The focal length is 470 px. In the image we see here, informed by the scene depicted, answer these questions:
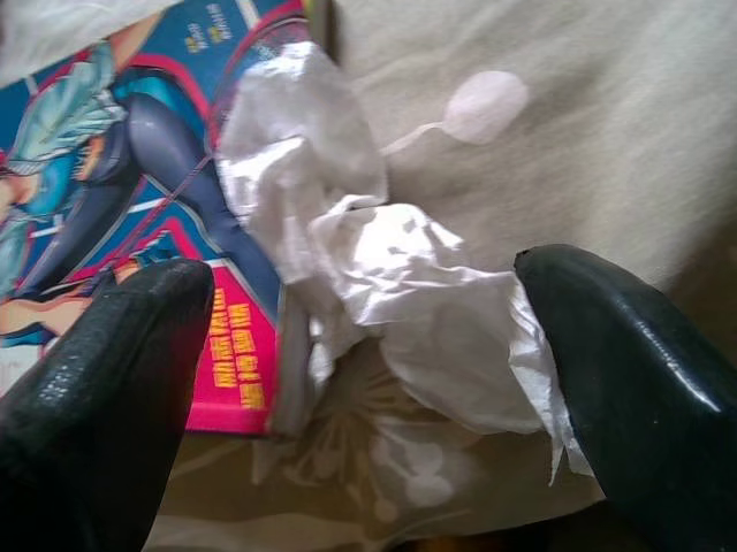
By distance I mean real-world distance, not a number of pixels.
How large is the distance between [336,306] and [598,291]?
0.176 feet

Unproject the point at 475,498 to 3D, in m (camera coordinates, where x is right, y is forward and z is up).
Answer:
(0.026, 0.112, -0.055)

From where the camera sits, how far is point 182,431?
0.082 metres

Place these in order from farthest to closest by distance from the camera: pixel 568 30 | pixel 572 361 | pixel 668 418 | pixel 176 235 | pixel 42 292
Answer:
pixel 42 292 > pixel 176 235 > pixel 568 30 > pixel 572 361 > pixel 668 418

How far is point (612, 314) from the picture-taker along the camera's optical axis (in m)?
0.067

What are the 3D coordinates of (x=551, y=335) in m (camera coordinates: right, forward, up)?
(0.035, 0.087, -0.011)

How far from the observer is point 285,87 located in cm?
10.6

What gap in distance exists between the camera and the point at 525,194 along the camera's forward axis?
0.105m

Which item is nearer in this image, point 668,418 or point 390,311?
point 668,418

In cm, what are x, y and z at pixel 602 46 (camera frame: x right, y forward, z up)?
(5.3, 10.2, 5.2)

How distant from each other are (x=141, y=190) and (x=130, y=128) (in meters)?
0.026

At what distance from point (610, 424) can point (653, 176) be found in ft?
0.173

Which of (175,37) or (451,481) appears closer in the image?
(451,481)

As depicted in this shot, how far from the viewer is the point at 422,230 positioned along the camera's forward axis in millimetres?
97

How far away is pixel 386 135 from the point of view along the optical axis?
12.2cm

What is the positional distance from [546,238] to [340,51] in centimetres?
8.2

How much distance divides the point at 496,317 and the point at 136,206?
4.61 inches

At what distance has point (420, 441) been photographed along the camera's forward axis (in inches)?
4.56

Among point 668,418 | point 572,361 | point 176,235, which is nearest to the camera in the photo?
point 668,418

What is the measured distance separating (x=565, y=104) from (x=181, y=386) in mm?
100

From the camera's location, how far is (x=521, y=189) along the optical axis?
105 millimetres

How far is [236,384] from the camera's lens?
0.110 metres

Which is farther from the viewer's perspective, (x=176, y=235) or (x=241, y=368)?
(x=176, y=235)
